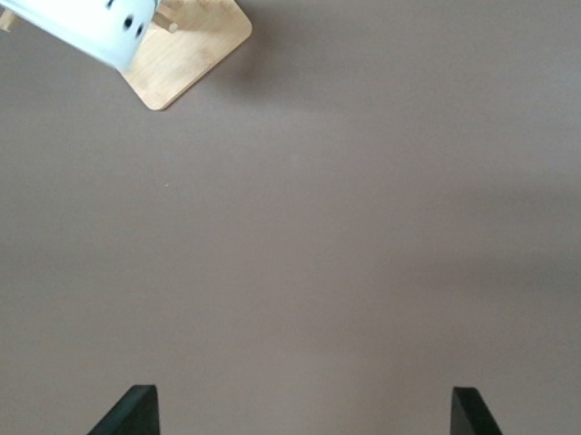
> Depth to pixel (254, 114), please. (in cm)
61.1 centimetres
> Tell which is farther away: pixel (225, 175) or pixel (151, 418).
pixel (225, 175)
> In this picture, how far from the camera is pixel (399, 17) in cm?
56.6 centimetres
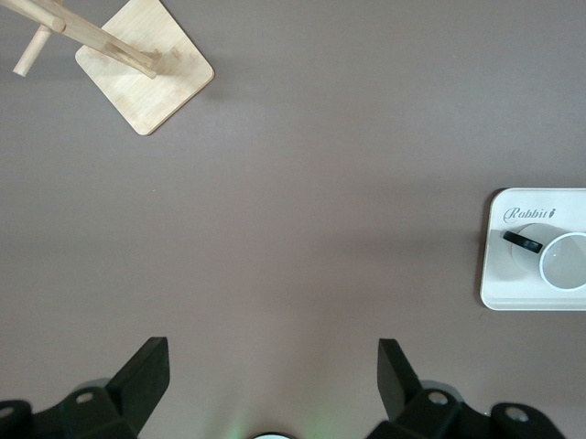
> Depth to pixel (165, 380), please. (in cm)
14.6 centimetres
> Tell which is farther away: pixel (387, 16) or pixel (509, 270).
pixel (509, 270)
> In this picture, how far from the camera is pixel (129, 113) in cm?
56.6 centimetres
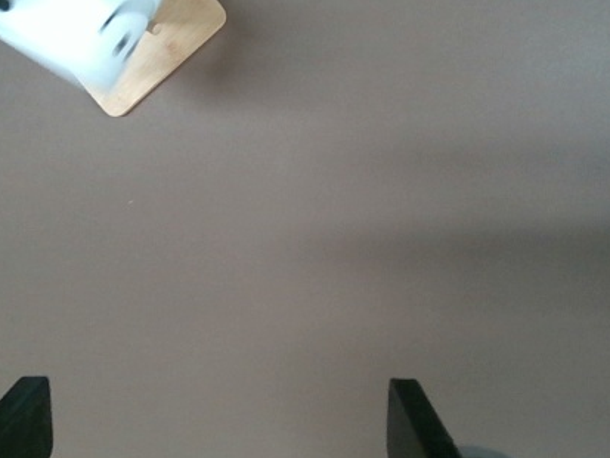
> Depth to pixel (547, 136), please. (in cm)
59.2 centimetres
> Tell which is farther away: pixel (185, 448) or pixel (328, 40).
pixel (185, 448)
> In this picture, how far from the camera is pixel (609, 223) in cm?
61.1 centimetres
